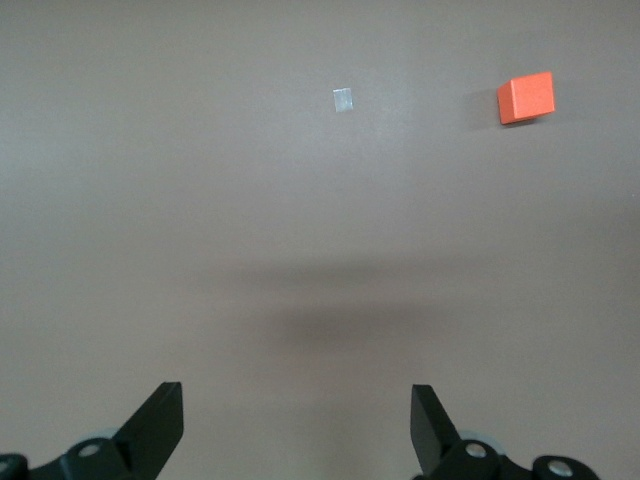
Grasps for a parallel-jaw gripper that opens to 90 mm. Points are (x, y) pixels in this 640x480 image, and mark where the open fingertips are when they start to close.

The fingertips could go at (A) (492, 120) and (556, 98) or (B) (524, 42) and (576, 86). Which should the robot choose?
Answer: A

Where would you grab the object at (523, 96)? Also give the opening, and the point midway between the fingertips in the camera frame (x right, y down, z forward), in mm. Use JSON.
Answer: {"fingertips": [[518, 75], [528, 124]], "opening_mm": 64, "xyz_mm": [262, -189, 503]}

